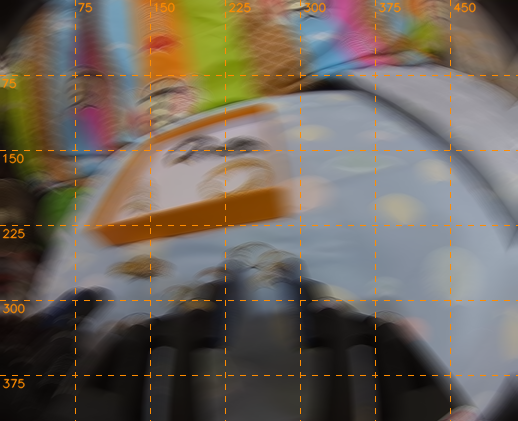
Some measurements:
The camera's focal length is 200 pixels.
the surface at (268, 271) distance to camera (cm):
12.8
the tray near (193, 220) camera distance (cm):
15.2
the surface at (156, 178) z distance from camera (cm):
25.4
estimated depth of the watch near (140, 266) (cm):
14.9
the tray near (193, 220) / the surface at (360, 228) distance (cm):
12.6
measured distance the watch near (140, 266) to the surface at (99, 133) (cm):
62.0
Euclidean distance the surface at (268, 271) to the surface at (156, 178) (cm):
21.9
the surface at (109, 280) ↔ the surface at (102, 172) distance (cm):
37.1
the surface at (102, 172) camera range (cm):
37.5
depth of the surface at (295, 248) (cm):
13.5
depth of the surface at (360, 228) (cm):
13.2
